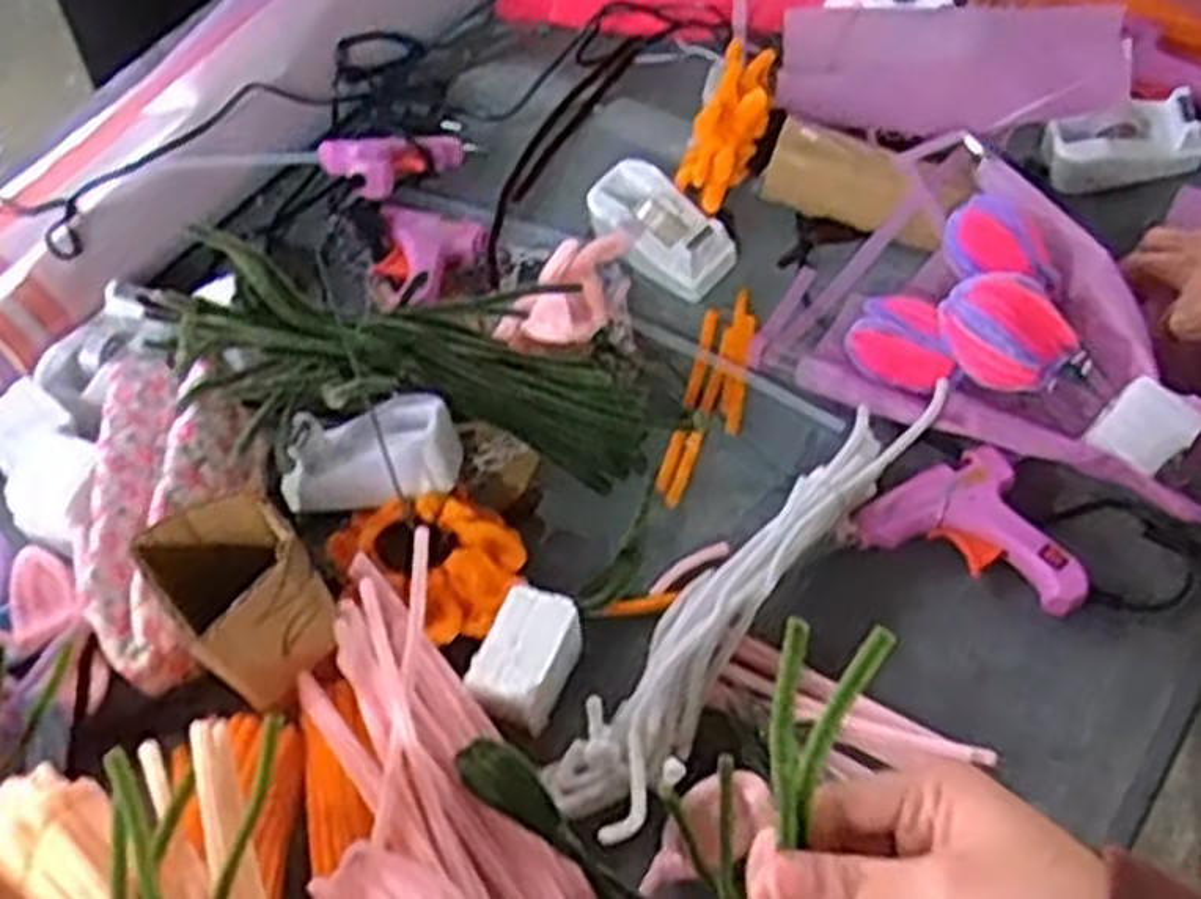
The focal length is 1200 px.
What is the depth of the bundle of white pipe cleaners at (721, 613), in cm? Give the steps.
Endpoints: (941, 380), (605, 845)
Real span ≈ 31.5 cm
Span in the image = sqrt((941 - 605)^2 + (845 - 380)^2) = 574 px
Distance from the camera = focal length * real span / span in the image = 1200 * 31.5 / 574 = 65.9 cm
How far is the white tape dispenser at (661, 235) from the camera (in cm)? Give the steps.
Endpoints: (600, 177), (720, 282)
Real span ≈ 10.8 cm
Span in the image = sqrt((720 - 600)^2 + (282 - 177)^2) = 159 px
Distance from the camera = focal length * real span / span in the image = 1200 * 10.8 / 159 = 81.5 cm
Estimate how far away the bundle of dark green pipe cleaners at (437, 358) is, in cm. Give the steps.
Endpoints: (170, 319), (649, 409)
Real span ≈ 28.0 cm
Span in the image = sqrt((649 - 170)^2 + (409 - 319)^2) = 487 px
Distance from the camera = focal length * real span / span in the image = 1200 * 28.0 / 487 = 69.0 cm
